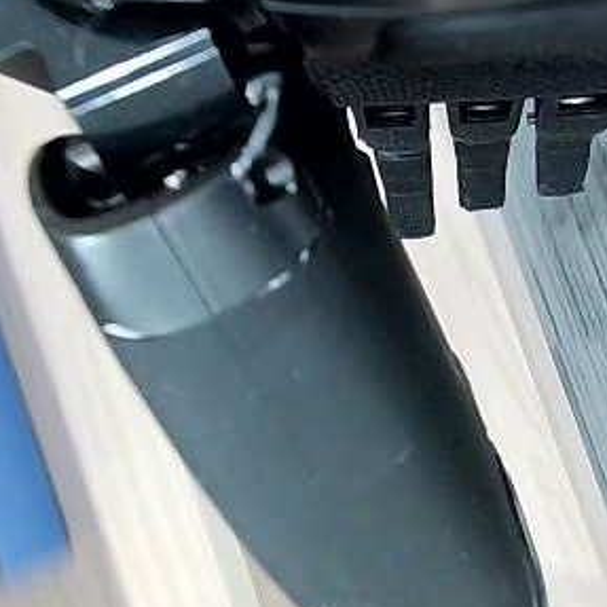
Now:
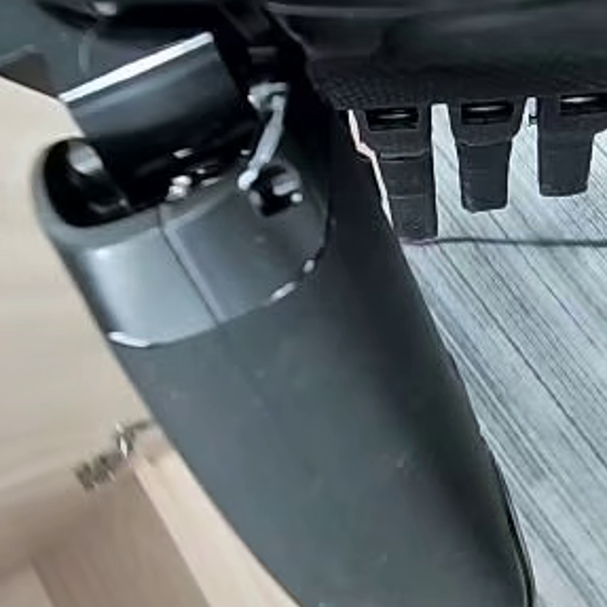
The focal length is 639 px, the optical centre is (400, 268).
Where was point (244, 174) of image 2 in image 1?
moved
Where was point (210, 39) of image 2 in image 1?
on the gripper
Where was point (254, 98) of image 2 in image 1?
moved
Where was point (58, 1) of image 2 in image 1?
on the gripper
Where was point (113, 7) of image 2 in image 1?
on the gripper
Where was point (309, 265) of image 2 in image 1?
moved
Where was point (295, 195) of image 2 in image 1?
moved
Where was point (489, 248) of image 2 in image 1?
out of view
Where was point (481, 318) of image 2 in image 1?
out of view
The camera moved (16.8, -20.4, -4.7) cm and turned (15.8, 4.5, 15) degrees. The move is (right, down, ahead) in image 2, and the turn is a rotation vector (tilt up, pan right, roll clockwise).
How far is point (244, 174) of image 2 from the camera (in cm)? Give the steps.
In image 1: it moved, so can't triangulate
Depth ≈ 6.1 cm
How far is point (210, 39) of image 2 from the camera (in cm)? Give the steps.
In image 1: it moves with the camera, so can't triangulate
Depth ≈ 6.2 cm
